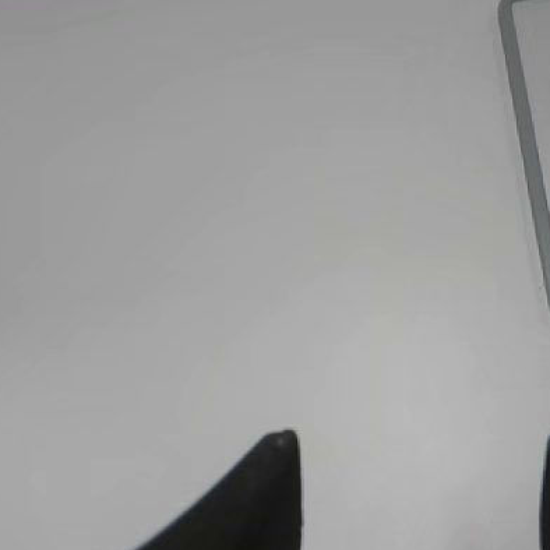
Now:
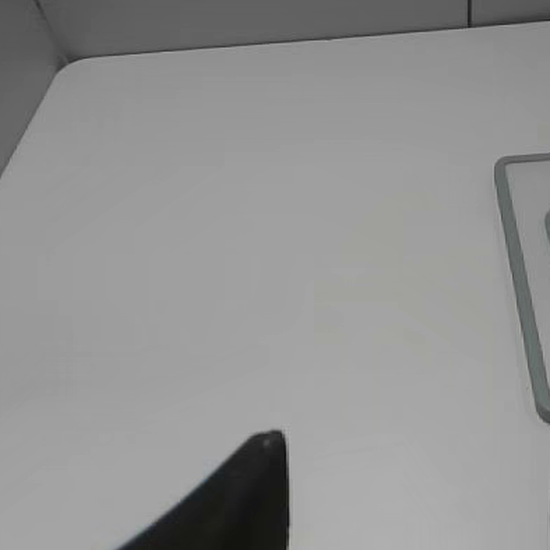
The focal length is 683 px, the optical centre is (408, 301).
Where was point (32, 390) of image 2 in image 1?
[14, 314]
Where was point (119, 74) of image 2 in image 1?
out of view
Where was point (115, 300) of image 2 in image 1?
[83, 205]
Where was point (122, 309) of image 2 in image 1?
[92, 215]
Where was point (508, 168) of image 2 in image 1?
[516, 7]
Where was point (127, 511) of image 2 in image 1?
[133, 442]
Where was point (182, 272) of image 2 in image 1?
[151, 167]
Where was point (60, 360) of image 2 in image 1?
[37, 279]
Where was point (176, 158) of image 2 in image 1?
[125, 15]
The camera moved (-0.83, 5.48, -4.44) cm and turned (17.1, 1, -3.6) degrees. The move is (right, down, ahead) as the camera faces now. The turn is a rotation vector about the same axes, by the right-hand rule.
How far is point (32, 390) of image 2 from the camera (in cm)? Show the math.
Match in image 1: (14, 314)
Lens distortion: small
Corrected for the turn = (14, 314) rotated by (-17.1, -1, 3.6) degrees = (-28, 499)
Shift in y = 499 - 390 = 109 px
Pixels from centre = 499 - 301 = 198 px
Depth = (focal length * move down - pixels from centre * move ahead) / shift = (683 * 5.48 - 198 * (-4.44)) / 109 = (3742.84 - (-879.12)) / 109 = 4621.96 / 109 = 42.4 cm
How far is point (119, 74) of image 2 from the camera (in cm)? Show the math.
Match in image 1: out of view, so can't triangulate
Estimated depth: about 64.6 cm
